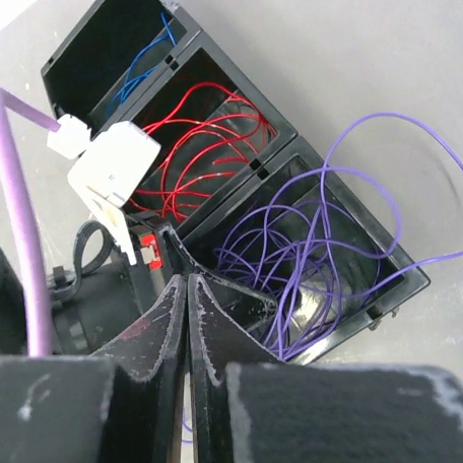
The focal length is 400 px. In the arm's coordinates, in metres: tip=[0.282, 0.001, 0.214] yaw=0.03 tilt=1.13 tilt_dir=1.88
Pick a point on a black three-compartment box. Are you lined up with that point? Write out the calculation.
Black three-compartment box: pixel (81, 63)
Where the gripper would land if it went straight down: (309, 293)
Error right in the image ≈ -0.198 m
Error up in the image ≈ 0.224 m
Image right, in the arm's axes = (cos(yaw), sin(yaw)) = (cos(0.03), sin(0.03)) = (1.000, 0.030)
Image up, in the arm's axes = (-sin(yaw), cos(yaw)) = (-0.030, 1.000)
Move = error right × image right + error up × image up = -0.198 × (1.000, 0.030) + 0.224 × (-0.030, 1.000) = (-0.205, 0.218) m
New position = tip + move = (0.282, 0.001) + (-0.205, 0.218) = (0.077, 0.219) m
Distance to move = √((-0.205)² + 0.218²) = 0.299 m
Lined up (within 0.02 m)? 0.299 ≥ 0.02, so no
